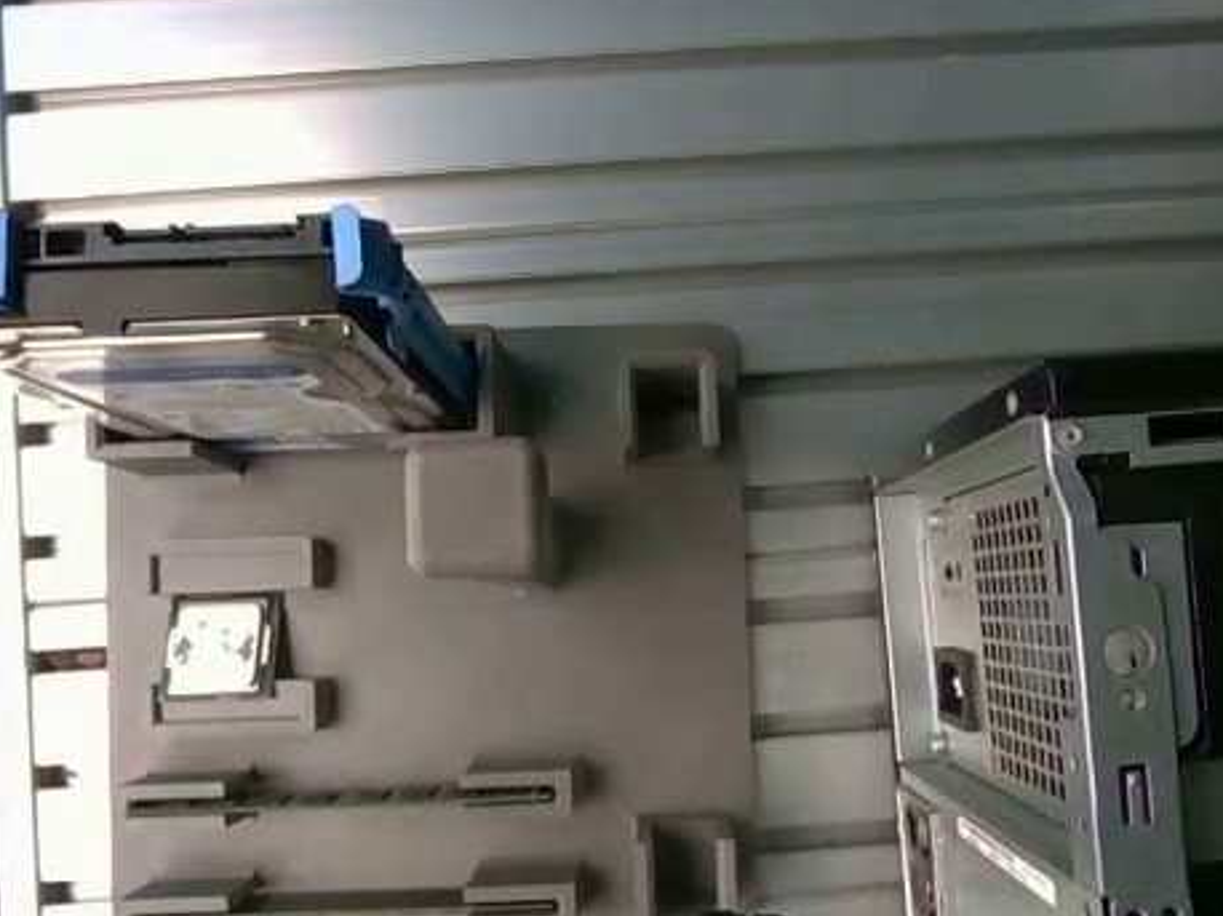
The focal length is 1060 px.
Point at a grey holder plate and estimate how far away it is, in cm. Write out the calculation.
Pixel: (612, 674)
Edge pixels: (110, 643), (746, 627)
Size in pixels = sqrt((746 - 110)**2 + (643 - 627)**2) = 636 px
Real size ~ 21.7 cm
Depth = focal length * real size / size in pixels = 1060 * 21.7 / 636 = 36.2 cm
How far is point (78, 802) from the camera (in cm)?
36.2
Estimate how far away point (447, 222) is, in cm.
37.2
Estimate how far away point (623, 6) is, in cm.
37.7
